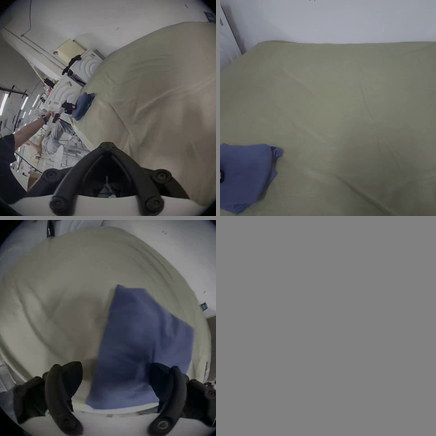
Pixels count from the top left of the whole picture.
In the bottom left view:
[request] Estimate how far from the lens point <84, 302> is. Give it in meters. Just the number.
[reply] 0.130
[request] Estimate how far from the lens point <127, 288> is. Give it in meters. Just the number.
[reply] 0.154
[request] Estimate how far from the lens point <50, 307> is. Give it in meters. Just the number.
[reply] 0.112
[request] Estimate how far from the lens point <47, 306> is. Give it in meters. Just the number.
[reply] 0.111
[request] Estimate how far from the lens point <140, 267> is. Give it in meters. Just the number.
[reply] 0.195
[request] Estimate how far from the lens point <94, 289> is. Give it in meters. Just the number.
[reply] 0.138
